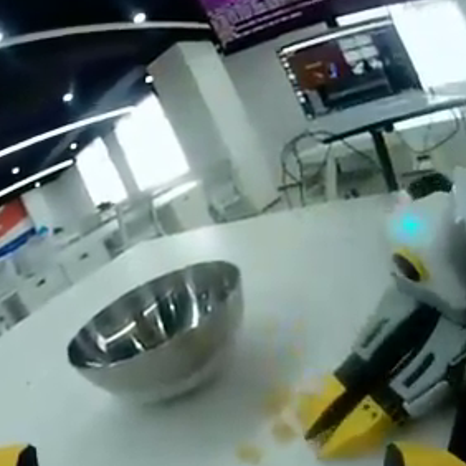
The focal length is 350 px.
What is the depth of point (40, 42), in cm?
256.0
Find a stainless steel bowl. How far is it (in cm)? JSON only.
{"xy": [141, 357], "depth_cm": 27.2}
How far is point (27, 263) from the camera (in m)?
2.339
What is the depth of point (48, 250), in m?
2.447
